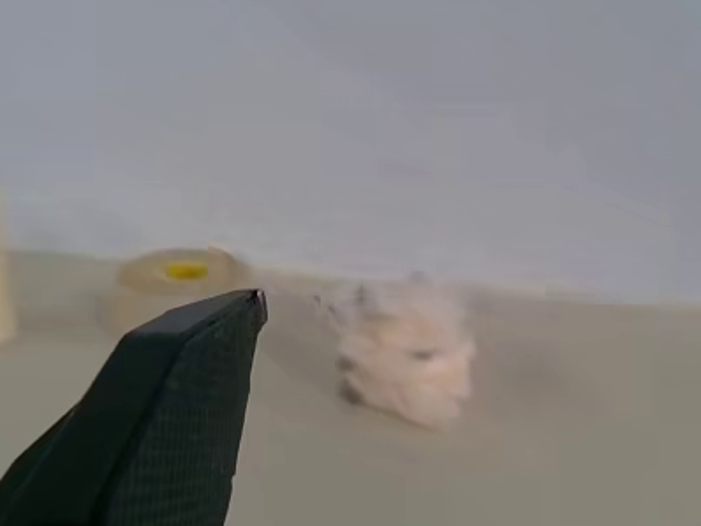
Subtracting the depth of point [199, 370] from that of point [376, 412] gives 39.2 centimetres.
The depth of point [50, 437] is 6.7 centimetres.
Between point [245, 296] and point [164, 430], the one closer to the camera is point [164, 430].
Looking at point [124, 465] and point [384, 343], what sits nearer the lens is point [124, 465].
